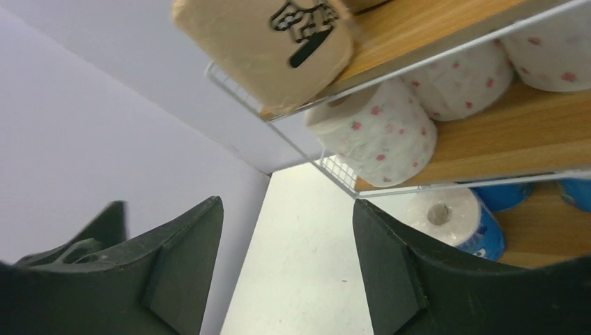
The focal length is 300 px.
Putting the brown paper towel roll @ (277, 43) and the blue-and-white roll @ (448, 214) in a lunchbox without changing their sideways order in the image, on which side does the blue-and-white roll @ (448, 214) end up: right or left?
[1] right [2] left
[1]
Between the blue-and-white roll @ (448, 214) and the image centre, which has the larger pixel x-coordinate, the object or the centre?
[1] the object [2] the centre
[1]
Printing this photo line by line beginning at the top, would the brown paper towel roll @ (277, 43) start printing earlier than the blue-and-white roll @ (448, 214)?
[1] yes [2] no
[1]
